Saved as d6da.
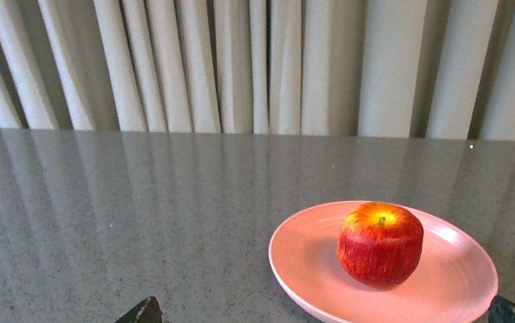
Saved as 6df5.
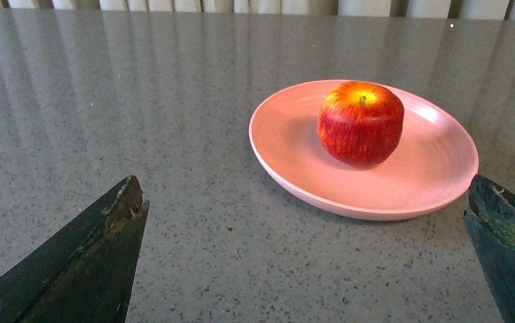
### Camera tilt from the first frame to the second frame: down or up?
down

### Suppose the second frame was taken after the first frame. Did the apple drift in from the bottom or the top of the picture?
the bottom

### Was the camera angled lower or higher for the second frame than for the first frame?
lower

